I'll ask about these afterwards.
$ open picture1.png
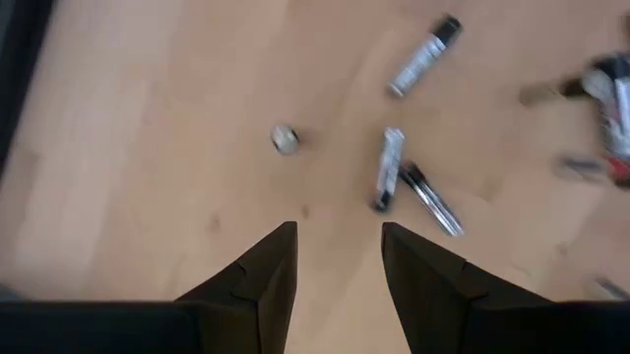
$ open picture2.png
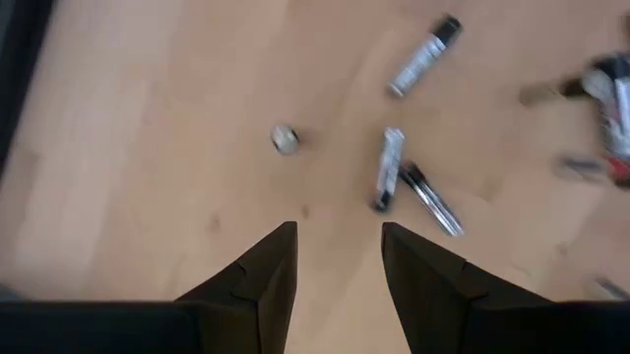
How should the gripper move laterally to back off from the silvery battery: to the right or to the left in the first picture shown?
left
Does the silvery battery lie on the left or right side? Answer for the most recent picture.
right
